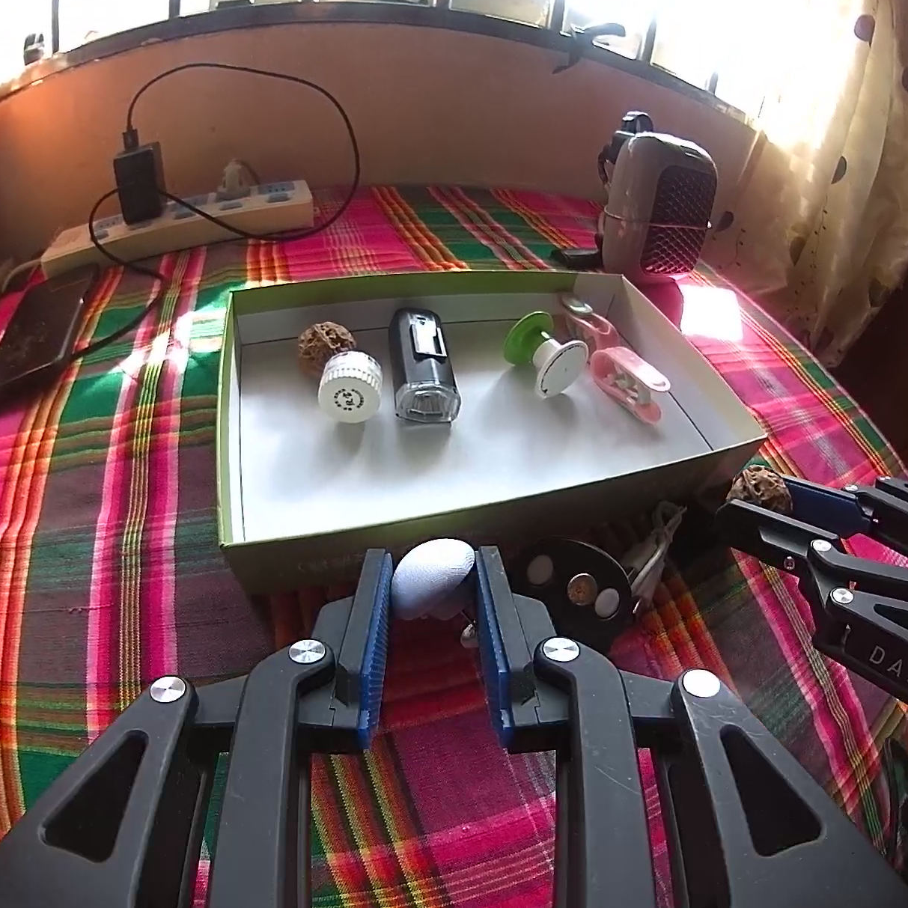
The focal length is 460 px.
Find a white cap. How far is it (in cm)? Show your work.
Location: (352, 376)
Opposite edges: (347, 422), (353, 350)
Apparent size = sqrt((353 - 347)^2 + (422 - 350)^2) = 72 px
Actual size: about 3.1 cm
Distance = focal length * actual size / apparent size = 460 * 3.1 / 72 = 19.8 cm
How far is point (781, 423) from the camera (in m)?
0.25
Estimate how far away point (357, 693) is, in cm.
7.1
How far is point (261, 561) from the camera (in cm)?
13.0
